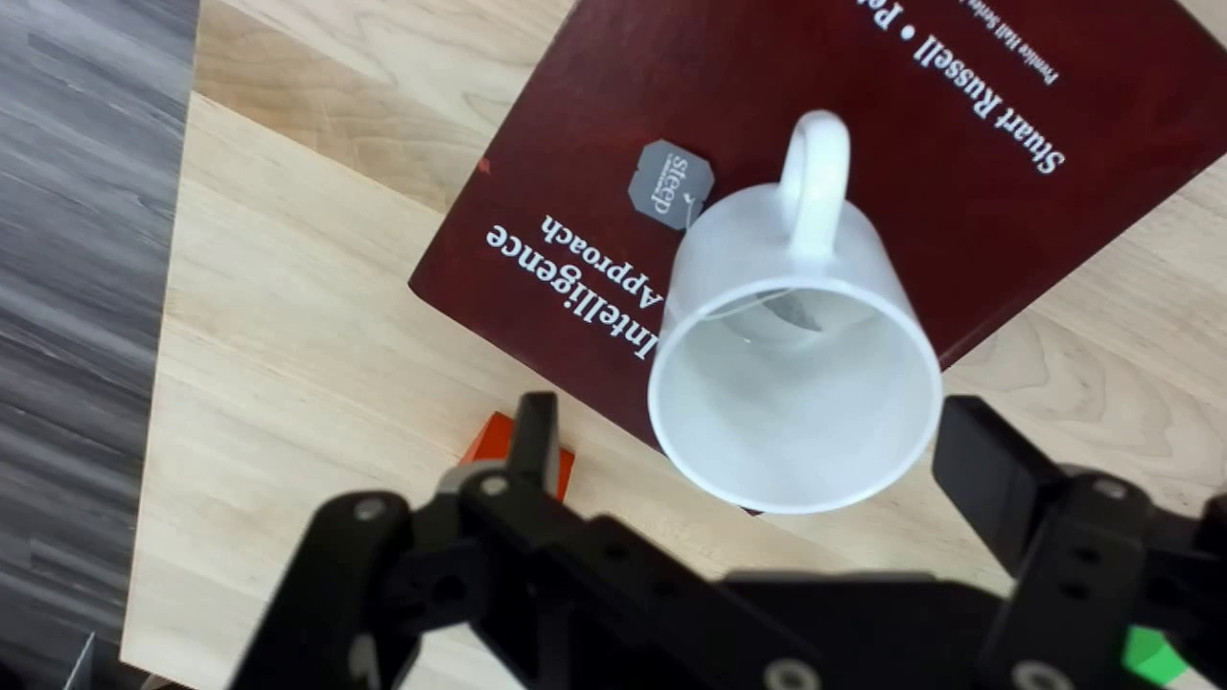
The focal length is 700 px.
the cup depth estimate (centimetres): 25.1
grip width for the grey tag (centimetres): 2.7
